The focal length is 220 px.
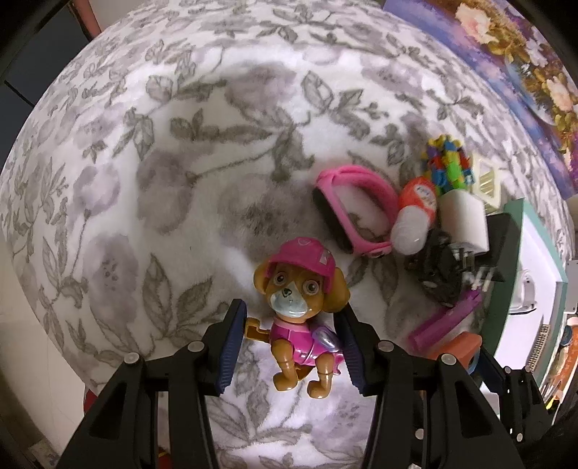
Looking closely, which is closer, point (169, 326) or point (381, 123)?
point (169, 326)

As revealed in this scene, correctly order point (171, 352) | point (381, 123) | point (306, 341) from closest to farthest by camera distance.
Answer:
point (306, 341) < point (171, 352) < point (381, 123)

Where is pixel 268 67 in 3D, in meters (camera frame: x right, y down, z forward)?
(-0.017, -0.157, 0.145)

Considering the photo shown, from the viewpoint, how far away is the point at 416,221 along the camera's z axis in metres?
0.098

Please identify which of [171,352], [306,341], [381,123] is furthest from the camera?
[381,123]

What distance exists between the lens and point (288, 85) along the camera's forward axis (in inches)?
5.73

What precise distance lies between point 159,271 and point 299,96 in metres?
0.165

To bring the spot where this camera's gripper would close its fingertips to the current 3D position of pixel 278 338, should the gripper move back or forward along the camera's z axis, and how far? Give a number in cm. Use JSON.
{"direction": "back", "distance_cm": 2.9}

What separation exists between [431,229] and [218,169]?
139mm

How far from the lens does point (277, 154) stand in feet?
0.458

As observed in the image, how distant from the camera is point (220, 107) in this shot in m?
0.140

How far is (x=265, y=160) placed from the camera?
13.9cm

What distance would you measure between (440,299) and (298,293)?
0.359 ft

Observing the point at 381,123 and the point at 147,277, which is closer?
the point at 147,277

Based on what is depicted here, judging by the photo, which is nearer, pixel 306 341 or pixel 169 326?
pixel 306 341

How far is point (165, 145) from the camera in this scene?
134 mm

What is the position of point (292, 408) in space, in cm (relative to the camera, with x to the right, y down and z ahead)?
(0.3, 11.1, 12.4)

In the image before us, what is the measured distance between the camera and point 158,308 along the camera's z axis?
0.410 ft

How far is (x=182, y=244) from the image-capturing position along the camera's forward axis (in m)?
0.130

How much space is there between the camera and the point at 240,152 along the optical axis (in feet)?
0.452

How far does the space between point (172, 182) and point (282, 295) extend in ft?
0.354

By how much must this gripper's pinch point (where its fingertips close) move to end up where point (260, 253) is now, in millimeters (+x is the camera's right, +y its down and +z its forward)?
(-17, -32, 3)

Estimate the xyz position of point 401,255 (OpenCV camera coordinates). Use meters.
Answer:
(0.079, 0.005, 0.140)

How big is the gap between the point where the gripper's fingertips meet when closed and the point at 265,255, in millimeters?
33

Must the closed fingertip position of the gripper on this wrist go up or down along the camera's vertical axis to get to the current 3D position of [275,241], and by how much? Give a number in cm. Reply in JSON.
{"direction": "up", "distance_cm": 3.9}

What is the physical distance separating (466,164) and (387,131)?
0.228 ft

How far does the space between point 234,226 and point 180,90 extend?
13.7cm
